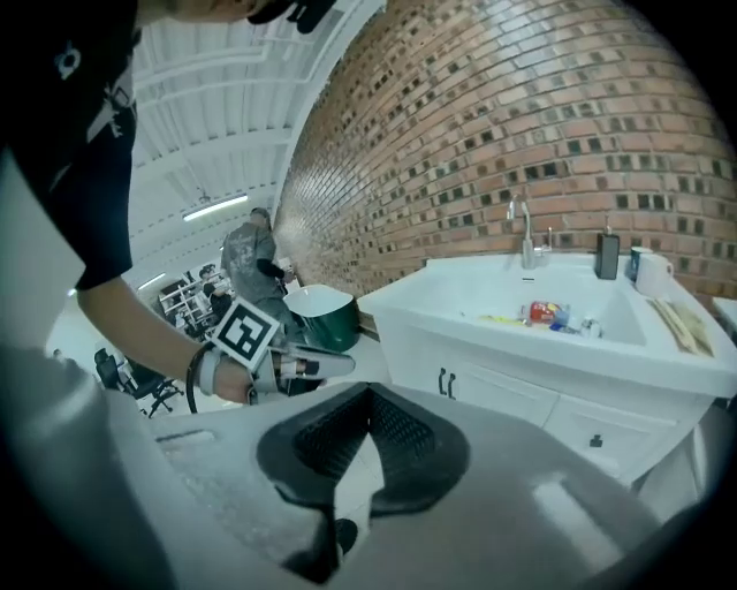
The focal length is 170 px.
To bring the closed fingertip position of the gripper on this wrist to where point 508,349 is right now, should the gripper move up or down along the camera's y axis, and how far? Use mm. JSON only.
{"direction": "down", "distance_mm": 40}

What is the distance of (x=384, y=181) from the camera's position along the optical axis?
94.5cm

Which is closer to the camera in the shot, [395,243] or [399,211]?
[399,211]

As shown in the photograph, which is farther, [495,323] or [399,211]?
[399,211]

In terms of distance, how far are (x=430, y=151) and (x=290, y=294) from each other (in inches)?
95.01

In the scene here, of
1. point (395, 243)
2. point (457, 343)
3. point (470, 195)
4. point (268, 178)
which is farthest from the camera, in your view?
point (268, 178)

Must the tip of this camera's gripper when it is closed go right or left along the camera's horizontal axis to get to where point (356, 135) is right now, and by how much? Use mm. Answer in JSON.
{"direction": "left", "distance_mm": 78}

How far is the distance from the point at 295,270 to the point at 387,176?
3589 mm

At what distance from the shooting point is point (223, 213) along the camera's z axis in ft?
10.89

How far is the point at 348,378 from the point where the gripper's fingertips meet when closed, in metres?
1.48

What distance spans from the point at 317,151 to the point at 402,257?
1.38 metres

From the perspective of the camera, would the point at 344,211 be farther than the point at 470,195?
Yes

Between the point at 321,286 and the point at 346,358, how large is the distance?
2391mm

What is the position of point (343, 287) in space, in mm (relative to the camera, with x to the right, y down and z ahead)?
(-302, -130, 2067)

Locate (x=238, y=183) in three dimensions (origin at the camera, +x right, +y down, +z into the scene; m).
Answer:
(-2.421, -2.137, 2.463)

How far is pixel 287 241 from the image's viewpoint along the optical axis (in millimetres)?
3621

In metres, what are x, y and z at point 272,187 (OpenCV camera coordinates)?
(-2.077, -2.392, 3.107)

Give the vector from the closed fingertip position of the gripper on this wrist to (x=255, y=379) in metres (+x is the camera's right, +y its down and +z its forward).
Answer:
(-0.133, 0.047, 0.075)

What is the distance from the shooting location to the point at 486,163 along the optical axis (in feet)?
1.64

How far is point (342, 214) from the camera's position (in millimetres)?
1451

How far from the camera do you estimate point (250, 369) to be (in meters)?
0.17

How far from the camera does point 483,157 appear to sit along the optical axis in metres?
0.50

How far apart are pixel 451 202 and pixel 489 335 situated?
66.9cm

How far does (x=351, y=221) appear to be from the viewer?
4.549 feet

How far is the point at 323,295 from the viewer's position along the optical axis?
2.16m

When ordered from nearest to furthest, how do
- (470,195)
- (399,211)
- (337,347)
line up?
1. (470,195)
2. (399,211)
3. (337,347)

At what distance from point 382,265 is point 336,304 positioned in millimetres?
742
